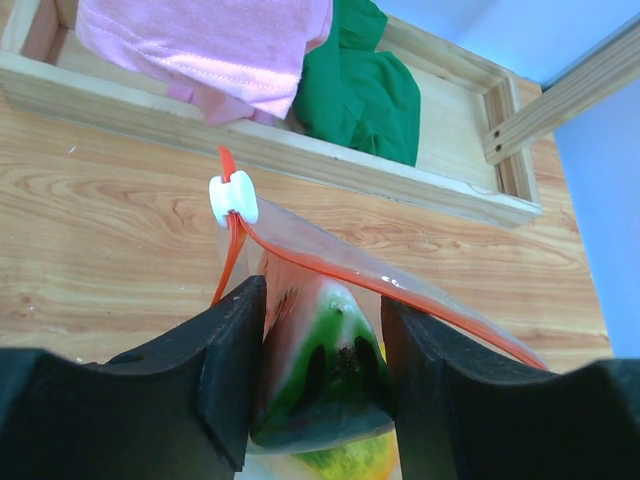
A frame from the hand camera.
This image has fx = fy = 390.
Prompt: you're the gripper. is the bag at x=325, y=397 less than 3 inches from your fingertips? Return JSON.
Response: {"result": true}

